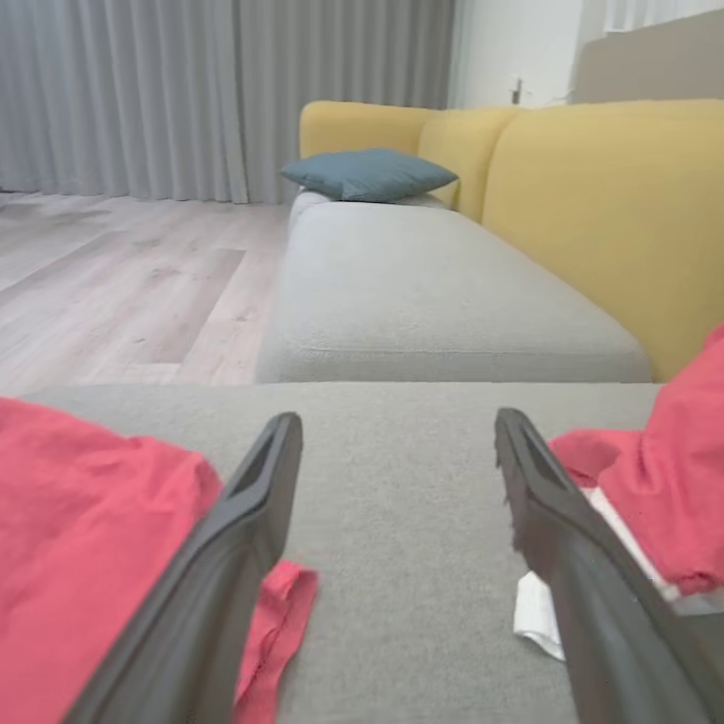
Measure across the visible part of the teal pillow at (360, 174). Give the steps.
Physical size ≈ 63.5 cm
Edge pixels: (283, 174), (456, 174)
Apparent size = 456 - 283 = 173 px
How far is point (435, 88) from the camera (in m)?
3.325
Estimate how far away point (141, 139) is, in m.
3.246
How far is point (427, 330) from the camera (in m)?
0.667
